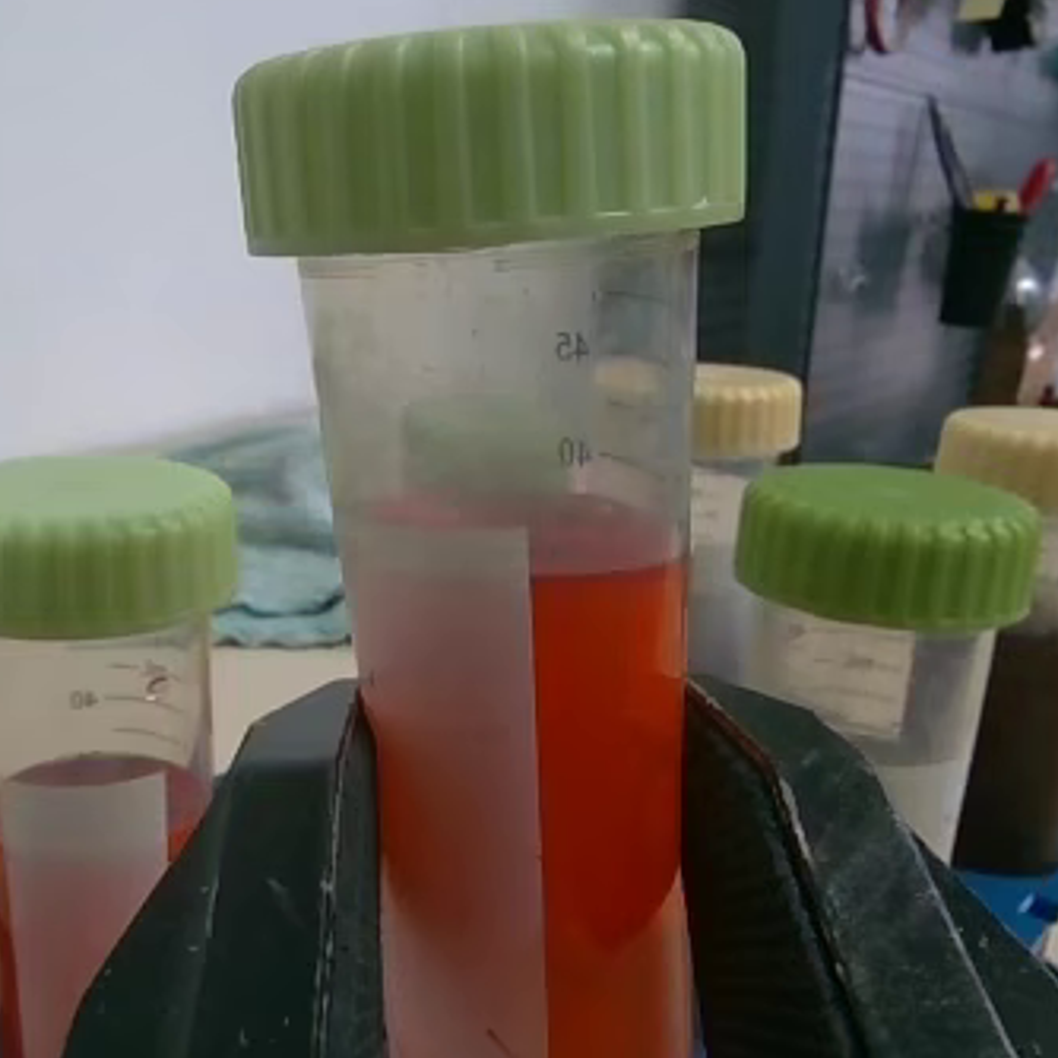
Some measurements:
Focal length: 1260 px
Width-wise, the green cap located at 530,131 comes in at 1.2 cm.
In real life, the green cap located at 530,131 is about 3.2 cm long.
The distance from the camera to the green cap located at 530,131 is 7.0 cm.
